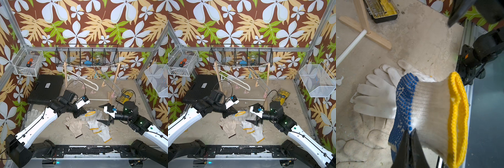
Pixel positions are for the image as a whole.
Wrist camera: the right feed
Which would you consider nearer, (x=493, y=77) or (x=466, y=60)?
(x=466, y=60)

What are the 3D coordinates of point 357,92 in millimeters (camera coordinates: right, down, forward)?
(-201, 26, 281)

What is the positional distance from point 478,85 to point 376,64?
44.7 centimetres

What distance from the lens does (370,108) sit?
0.852 ft

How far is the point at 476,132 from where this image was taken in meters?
0.374

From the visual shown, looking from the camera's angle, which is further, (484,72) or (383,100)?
(484,72)

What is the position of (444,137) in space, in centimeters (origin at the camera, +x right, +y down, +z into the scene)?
(2.0, 4.1, 8.0)

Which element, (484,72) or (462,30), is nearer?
(484,72)

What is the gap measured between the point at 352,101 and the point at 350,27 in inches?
10.77

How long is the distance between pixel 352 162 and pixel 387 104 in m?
0.161

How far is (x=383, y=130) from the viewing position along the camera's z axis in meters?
0.274

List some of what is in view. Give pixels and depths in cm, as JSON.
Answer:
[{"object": "dotted glove", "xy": [431, 107], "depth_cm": 9.4}]

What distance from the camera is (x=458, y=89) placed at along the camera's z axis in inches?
3.47

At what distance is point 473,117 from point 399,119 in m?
0.378

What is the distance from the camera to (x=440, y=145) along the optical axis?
81 millimetres

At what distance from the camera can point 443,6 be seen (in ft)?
1.876

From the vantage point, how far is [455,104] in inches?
3.20

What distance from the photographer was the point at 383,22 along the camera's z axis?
0.396 m
